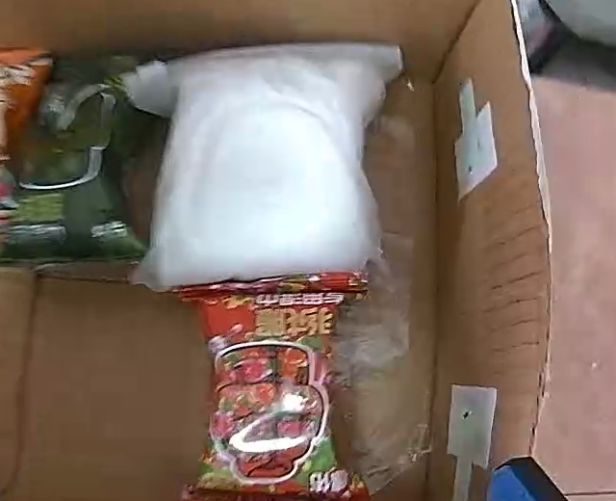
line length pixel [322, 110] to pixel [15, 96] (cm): 15.6
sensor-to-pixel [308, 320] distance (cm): 23.7
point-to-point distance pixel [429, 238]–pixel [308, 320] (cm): 8.6
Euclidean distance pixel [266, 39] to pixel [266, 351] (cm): 14.3
